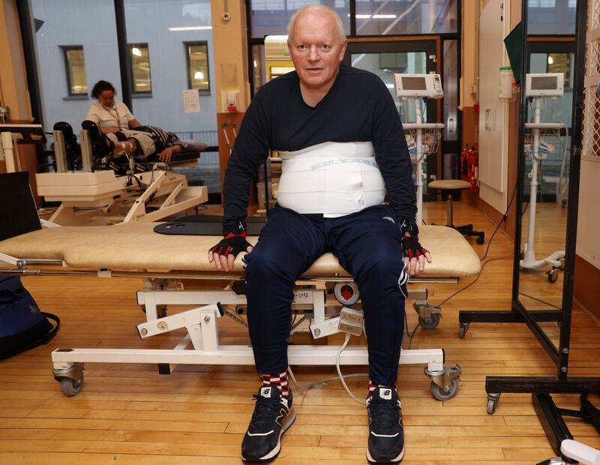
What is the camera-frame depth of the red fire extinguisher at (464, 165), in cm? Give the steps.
Edge pixels: (465, 146), (464, 180)
Actual size across the line of sight ≈ 32.7 cm
Size in pixels = √((465 - 464)² + (180 - 146)²) = 34 px
Focal length ≈ 530 px
Distance = focal length × actual size / size in pixels = 530 × 32.7 / 34 = 509.7 cm
